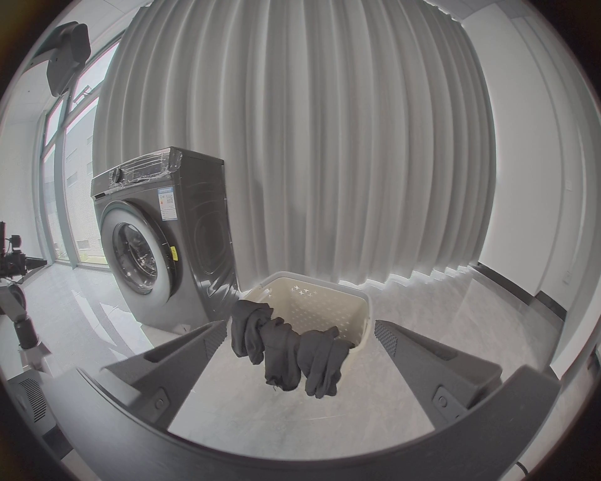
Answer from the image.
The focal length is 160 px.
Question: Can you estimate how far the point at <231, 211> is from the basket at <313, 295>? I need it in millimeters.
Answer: 617 mm.

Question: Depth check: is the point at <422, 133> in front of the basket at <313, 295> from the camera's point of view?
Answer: No.

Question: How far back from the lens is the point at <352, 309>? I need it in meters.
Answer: 0.543 m.

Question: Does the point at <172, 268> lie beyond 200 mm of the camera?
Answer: Yes.

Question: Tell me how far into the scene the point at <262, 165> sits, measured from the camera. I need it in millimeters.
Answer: 781 mm.

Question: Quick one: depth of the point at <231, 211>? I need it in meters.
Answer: 0.850 m.

